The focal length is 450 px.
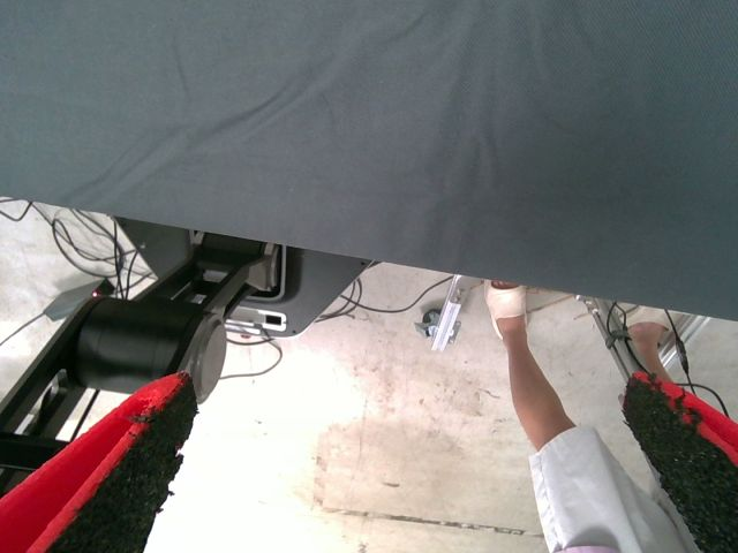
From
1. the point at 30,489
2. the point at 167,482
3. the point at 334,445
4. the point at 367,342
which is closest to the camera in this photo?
the point at 30,489

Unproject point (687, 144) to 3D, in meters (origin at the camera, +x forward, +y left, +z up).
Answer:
(0.226, -0.163, 0.072)

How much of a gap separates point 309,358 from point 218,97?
1377 millimetres

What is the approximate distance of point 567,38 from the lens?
202mm

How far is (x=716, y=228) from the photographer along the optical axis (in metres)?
0.253

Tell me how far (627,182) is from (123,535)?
265 millimetres

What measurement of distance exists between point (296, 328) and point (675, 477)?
1013 millimetres

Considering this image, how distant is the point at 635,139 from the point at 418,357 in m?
1.345

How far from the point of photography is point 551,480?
2.782ft

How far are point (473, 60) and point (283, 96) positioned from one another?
0.312ft

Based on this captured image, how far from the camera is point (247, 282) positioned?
84.0 centimetres

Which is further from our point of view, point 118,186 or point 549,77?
point 118,186

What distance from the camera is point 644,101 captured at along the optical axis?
0.215m

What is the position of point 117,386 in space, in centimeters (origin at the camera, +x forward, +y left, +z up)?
(55.6, 32.1, -12.8)

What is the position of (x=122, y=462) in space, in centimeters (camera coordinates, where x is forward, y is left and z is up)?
(6.8, 3.9, -2.8)

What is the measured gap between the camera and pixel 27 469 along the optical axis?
0.395 metres

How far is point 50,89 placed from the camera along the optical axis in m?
0.229

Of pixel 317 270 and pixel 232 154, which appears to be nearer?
pixel 232 154

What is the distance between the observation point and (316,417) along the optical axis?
5.750 ft

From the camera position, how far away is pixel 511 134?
0.229m

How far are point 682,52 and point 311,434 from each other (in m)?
1.817

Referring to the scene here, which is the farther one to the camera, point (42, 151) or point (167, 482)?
point (42, 151)

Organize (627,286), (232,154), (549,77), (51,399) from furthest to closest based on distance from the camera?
(51,399), (627,286), (232,154), (549,77)
